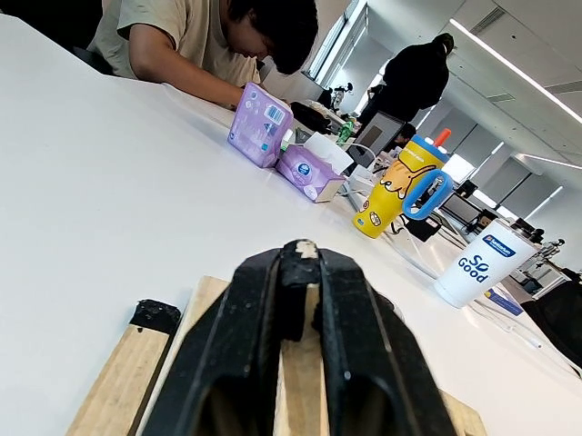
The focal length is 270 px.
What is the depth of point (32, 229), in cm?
18.6
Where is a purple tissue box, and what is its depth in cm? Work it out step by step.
Location: (261, 123)
Endpoints: (248, 157), (272, 96)
Span in the image = sqrt((272 - 248)^2 + (157 - 96)^2) = 66 px
True span: about 11.9 cm
Distance from the camera = focal length * true span / span in the image = 270 * 11.9 / 66 = 48.7 cm
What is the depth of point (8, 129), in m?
0.244
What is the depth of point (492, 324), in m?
0.566
